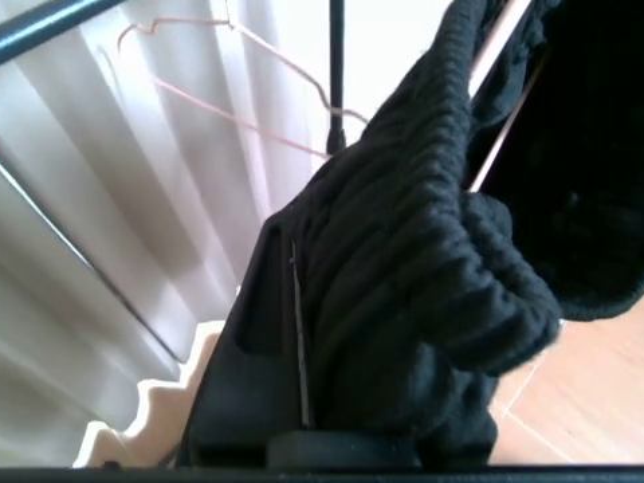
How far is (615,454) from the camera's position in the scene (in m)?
1.234

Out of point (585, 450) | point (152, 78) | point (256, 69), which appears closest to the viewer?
point (152, 78)

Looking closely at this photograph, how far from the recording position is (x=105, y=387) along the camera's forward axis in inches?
43.69

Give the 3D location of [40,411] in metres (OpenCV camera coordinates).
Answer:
(-0.671, 0.406, 0.987)

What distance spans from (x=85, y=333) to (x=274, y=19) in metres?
0.804

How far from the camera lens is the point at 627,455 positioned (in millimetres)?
1227

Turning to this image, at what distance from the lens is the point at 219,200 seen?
111.9 cm

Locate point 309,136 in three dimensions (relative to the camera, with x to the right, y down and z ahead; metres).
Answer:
(-0.038, -0.288, 1.203)

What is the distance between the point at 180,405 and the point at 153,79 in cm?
97.6

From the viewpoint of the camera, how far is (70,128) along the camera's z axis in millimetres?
671

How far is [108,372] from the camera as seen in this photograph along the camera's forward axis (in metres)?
1.104

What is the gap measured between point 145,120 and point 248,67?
275mm

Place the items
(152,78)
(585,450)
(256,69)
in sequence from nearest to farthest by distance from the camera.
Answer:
1. (152,78)
2. (256,69)
3. (585,450)

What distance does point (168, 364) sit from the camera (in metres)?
1.242

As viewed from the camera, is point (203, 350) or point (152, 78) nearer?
point (152, 78)

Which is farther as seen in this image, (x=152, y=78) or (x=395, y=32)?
(x=395, y=32)

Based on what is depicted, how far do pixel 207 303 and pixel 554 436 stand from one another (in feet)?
3.444

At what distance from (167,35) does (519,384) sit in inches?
51.20

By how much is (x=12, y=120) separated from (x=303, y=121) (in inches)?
27.32

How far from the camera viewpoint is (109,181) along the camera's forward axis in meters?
0.799

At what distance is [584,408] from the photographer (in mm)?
1305

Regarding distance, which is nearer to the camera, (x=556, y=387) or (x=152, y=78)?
(x=152, y=78)

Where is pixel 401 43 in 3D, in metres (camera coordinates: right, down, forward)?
(0.218, -0.549, 1.239)
